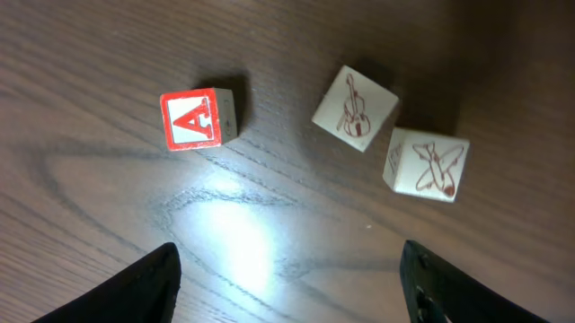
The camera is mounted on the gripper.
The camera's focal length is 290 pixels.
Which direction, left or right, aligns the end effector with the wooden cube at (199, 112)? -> left
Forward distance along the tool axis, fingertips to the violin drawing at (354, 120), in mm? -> around 62 millimetres
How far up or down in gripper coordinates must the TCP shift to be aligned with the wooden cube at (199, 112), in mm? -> 32 millimetres up
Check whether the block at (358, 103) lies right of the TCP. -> yep
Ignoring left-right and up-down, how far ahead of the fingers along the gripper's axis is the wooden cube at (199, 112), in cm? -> around 7.0 centimetres
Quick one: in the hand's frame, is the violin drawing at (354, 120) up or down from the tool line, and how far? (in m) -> 0.031 metres up
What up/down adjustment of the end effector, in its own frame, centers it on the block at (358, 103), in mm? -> 39 millimetres up
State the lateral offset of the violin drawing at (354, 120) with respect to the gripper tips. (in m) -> 0.033 metres right
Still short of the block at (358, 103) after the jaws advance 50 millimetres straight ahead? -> yep
